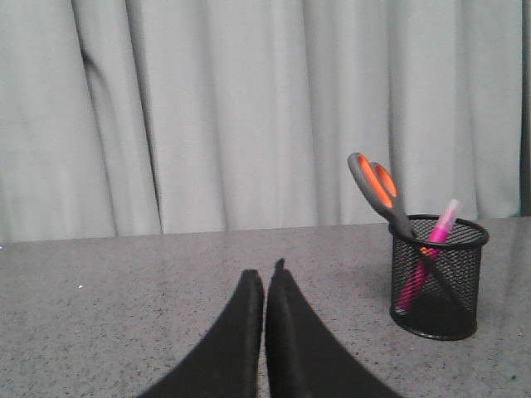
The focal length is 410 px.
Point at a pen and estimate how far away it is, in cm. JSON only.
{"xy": [440, 234], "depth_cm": 41.5}
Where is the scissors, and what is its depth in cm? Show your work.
Position in the image: (375, 182)
Endpoints: (361, 153), (400, 233)
Apparent size = sqrt((400 - 361)^2 + (233 - 153)^2) = 89 px
True size ≈ 8.9 cm
Depth = focal length * true size / apparent size = 410 * 8.9 / 89 = 41.0 cm
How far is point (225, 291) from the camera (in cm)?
48.6
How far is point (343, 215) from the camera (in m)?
0.716
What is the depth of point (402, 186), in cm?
72.6
